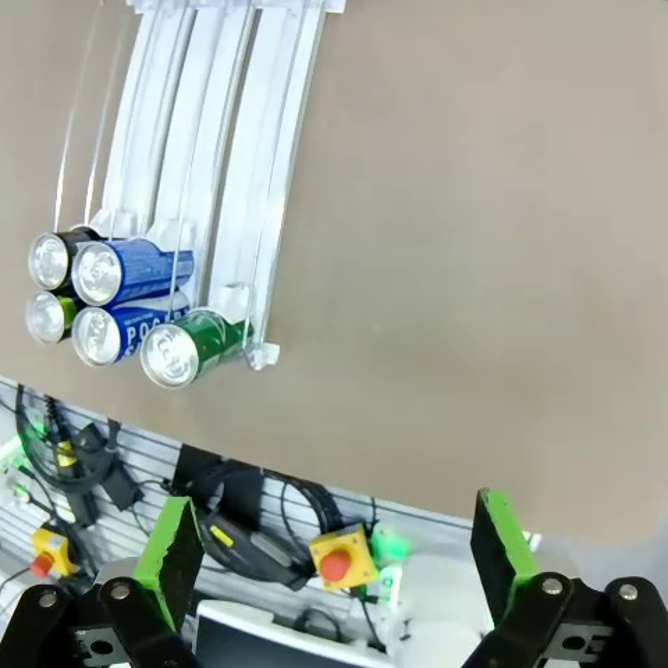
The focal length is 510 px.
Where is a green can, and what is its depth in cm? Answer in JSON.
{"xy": [181, 348], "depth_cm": 37.4}
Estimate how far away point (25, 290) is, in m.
0.556
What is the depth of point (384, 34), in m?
0.421
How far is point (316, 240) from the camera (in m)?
0.479
